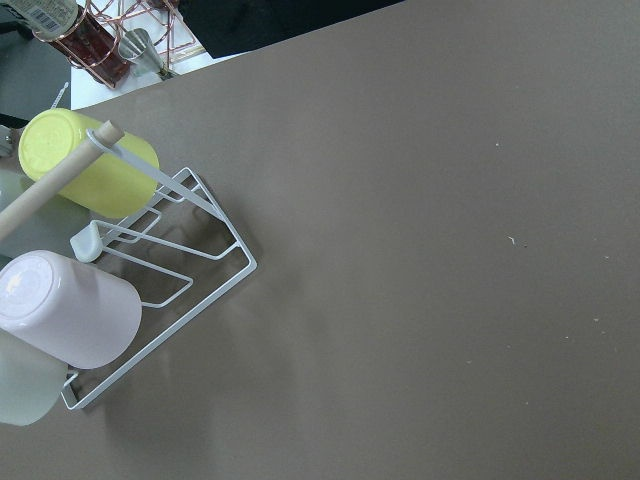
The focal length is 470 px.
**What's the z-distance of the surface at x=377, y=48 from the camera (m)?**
Approx. 0.461 m.

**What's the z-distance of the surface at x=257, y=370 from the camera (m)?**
Approx. 0.412 m.

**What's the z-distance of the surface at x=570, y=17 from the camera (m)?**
Approx. 0.415 m.

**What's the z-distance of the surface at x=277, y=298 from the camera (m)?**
Approx. 0.424 m.

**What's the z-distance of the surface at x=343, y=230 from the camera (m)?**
Approx. 0.423 m.

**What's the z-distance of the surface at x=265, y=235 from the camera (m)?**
Approx. 0.443 m.

